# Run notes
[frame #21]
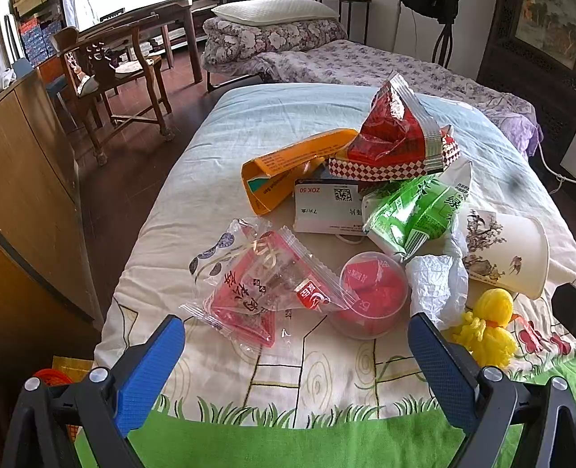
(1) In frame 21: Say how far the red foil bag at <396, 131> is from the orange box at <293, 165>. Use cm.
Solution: 7
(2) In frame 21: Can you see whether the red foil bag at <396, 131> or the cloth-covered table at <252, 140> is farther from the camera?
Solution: cloth-covered table
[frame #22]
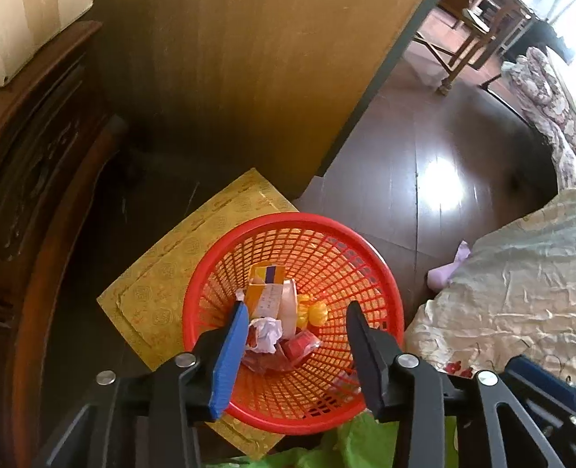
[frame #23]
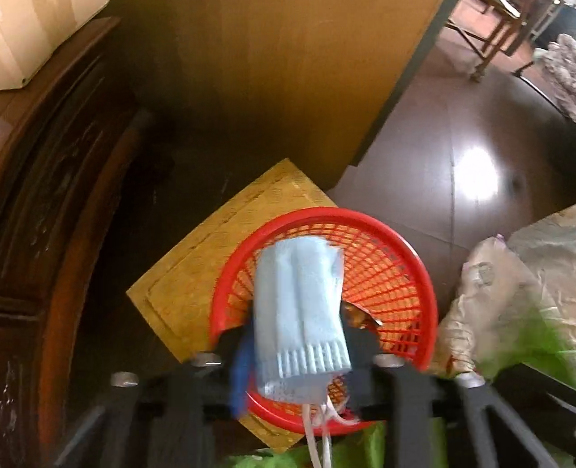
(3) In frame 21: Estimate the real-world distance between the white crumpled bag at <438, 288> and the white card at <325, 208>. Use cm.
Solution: 10
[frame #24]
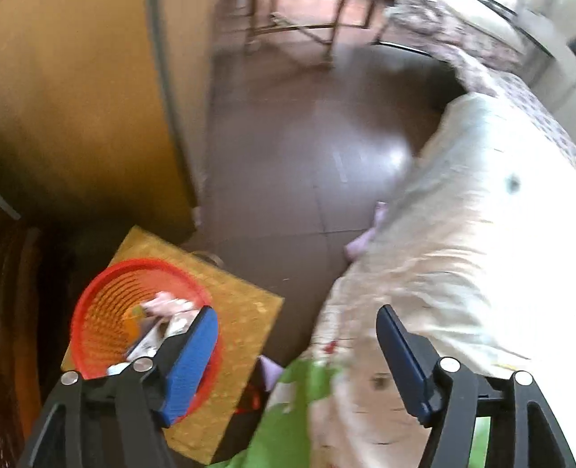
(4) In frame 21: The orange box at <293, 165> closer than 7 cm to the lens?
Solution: no
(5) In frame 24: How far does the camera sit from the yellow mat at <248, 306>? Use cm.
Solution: 50
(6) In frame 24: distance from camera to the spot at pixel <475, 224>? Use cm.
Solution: 21
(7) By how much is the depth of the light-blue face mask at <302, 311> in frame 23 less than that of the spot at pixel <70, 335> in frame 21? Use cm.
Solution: 46
